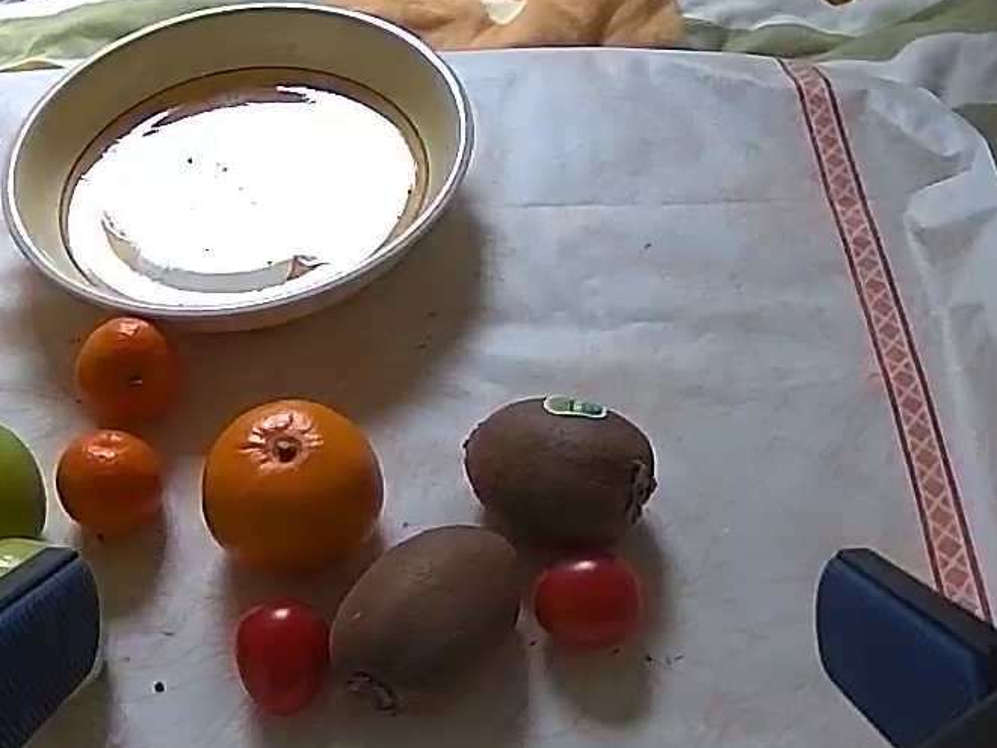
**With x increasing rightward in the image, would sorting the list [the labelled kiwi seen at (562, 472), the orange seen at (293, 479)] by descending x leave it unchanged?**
yes

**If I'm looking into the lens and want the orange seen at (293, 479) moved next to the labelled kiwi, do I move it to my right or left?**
left

